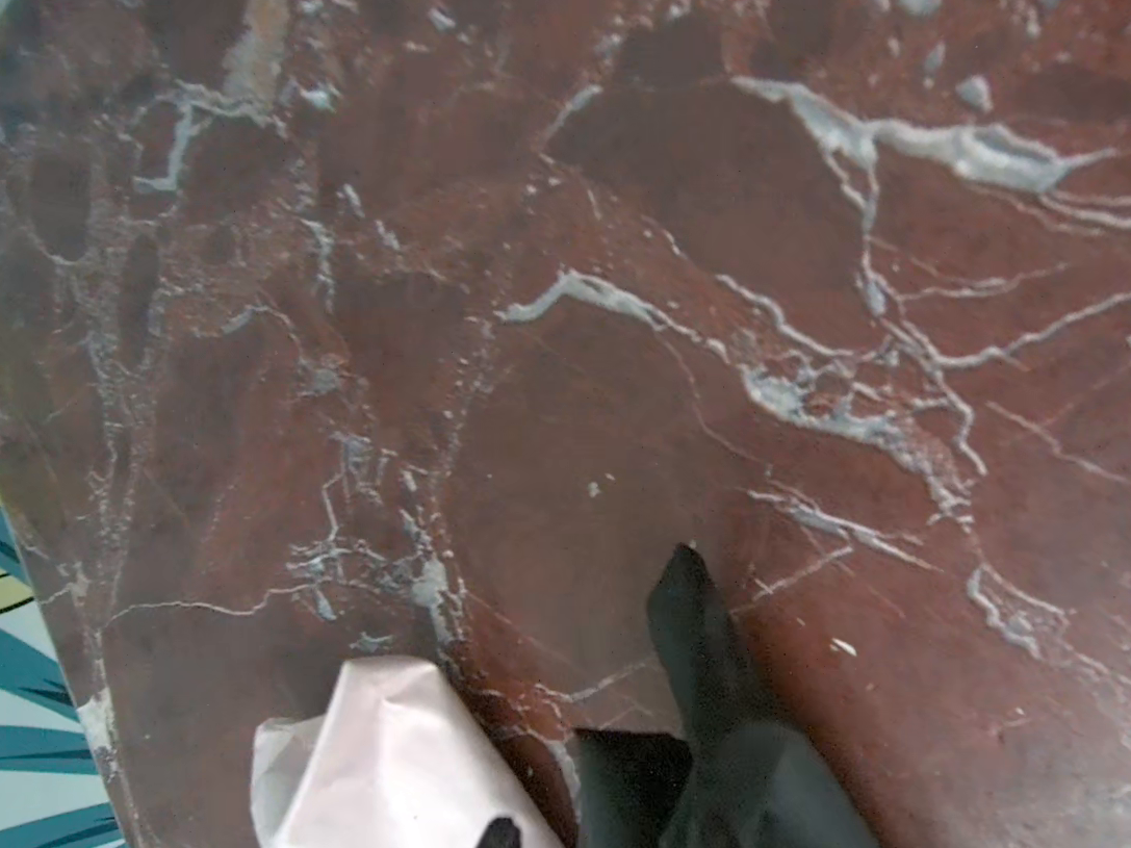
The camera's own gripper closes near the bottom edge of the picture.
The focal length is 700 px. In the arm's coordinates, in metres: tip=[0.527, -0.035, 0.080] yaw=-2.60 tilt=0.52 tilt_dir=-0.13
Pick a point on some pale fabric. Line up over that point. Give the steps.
Pale fabric: at (380, 786)
Going straight down, the gripper lands at: (720, 657)
Error right in the picture: about -0.075 m
Error up in the picture: about -0.034 m
Picture right, in the arm's axes = (cos(yaw), sin(yaw)) = (cos(-2.60), sin(-2.60)) = (-0.857, -0.516)
Picture up, in the arm's axes = (-sin(yaw), cos(yaw)) = (0.516, -0.857)
Move = error right * picture right + error up * picture up = -0.075 * (-0.857, -0.516) + (-0.034) * (0.516, -0.857) = (0.047, 0.068) m
Goal = tip + move = (0.527, -0.035) + (0.047, 0.068) = (0.574, 0.033) m
Length of the move = sqrt(0.047^2 + 0.068^2) = 0.083 m
Lined up before moving (within 0.02 m)? 0.083 >= 0.02, so no
